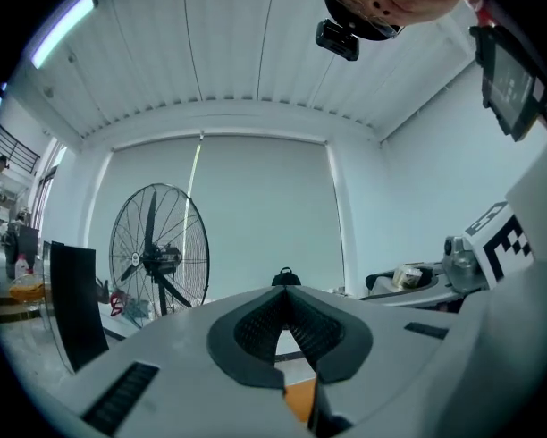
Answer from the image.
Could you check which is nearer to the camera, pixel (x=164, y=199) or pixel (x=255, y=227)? pixel (x=164, y=199)
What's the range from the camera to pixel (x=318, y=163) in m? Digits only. 1.61
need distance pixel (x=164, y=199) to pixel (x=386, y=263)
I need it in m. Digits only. 2.03
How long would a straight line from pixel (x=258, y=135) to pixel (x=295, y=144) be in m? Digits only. 0.49
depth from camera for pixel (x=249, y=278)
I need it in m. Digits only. 1.18
